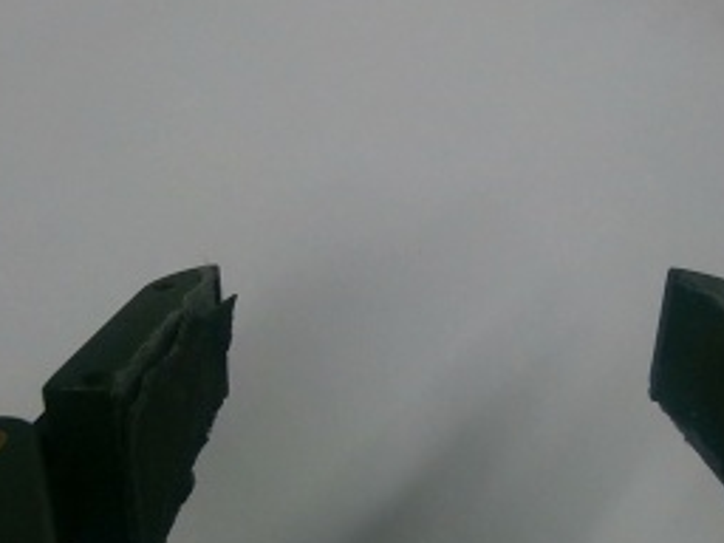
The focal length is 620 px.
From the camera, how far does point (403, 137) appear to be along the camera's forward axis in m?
0.222

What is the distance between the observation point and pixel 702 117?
233mm

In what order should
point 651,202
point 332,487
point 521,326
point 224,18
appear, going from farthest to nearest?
point 224,18, point 651,202, point 521,326, point 332,487

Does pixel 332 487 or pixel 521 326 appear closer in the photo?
pixel 332 487

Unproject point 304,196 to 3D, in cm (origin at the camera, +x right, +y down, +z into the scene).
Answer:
(-1.9, -2.5, 20.5)

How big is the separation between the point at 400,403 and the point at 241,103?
0.127 meters

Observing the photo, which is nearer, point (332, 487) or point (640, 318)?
point (332, 487)

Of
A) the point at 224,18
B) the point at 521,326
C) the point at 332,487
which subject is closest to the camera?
the point at 332,487

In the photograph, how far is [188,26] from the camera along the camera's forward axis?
25.1cm

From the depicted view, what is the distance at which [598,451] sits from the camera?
0.528 feet

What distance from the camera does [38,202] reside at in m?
0.200

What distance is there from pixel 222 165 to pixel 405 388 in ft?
0.327

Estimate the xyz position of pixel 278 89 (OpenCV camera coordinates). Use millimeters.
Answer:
(-31, -69, 233)

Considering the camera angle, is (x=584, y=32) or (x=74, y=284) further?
(x=584, y=32)

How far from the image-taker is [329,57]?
0.244 m

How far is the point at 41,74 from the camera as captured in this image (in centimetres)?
23.2

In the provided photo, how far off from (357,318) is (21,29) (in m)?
0.184

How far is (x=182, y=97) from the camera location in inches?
8.99

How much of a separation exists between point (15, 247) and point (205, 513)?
0.102 m

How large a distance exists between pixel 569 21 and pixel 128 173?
19.4cm

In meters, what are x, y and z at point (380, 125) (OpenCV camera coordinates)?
(0.007, -0.053, 0.224)

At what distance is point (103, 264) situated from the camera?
188 mm

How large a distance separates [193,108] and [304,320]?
0.097 metres
